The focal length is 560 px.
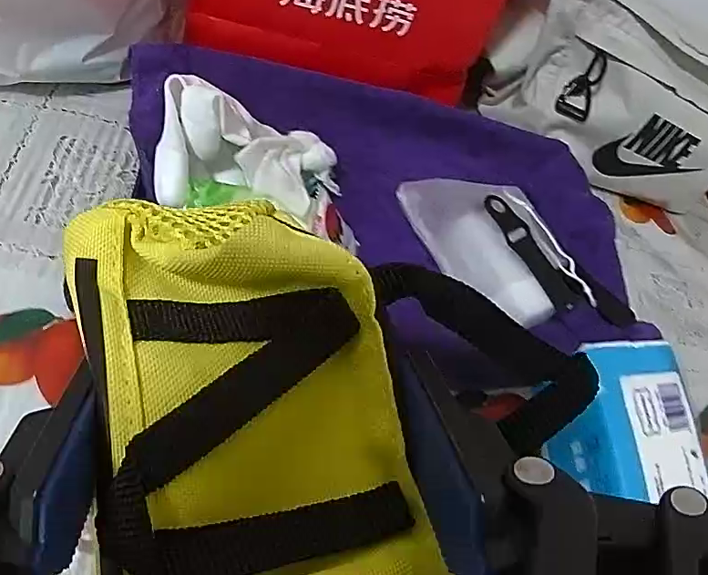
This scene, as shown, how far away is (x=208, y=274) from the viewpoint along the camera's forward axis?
11.1 centimetres

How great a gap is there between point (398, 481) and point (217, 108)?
9.15 inches

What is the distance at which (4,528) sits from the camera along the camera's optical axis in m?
0.06

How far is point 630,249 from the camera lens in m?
0.47

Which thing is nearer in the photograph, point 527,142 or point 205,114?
point 205,114

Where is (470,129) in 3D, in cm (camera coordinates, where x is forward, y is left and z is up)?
(43.1, -9.6, 12.3)

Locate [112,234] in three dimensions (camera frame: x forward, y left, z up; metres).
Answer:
(0.106, 0.049, 0.010)

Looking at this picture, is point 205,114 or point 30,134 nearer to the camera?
point 205,114

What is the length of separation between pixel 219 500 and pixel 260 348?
0.098 ft

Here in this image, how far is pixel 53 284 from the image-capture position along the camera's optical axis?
0.875 feet

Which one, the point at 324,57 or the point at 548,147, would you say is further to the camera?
the point at 548,147

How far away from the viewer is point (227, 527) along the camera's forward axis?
0.09m

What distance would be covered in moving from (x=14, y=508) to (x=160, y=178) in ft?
0.79

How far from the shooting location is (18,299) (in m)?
0.25

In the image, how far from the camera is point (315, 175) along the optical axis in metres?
0.34

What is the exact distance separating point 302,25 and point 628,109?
0.949 ft

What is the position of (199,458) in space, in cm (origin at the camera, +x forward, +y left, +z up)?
(9.4, 2.7, -3.1)

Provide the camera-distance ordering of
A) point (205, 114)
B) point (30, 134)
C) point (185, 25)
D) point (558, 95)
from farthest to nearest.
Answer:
point (558, 95)
point (185, 25)
point (30, 134)
point (205, 114)

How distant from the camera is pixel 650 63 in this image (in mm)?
411

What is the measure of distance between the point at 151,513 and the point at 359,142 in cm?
35.5

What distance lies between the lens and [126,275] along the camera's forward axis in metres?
0.10

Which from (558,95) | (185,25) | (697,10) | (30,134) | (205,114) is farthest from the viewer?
(697,10)

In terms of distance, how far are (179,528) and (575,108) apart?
449 millimetres
